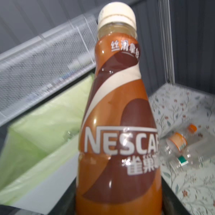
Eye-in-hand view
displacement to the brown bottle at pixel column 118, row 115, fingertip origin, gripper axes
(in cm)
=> Approximately 0.1 centimetres to the right, 5.6 centimetres up and 0.7 centimetres back.
